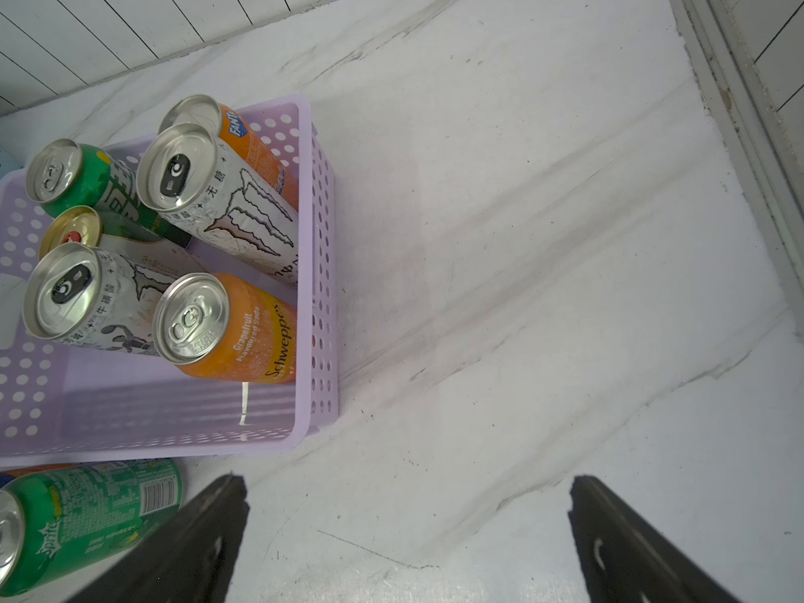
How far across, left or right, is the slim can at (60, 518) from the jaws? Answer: left by 220 mm
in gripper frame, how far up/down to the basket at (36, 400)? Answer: down by 144 mm
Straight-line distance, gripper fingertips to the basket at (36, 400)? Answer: roughly 443 mm
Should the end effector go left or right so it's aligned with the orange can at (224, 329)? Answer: left
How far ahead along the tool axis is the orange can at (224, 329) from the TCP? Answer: roughly 109 mm
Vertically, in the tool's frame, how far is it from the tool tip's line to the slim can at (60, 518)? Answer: down by 121 mm
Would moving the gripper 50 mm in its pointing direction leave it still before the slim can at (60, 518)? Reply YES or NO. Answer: YES
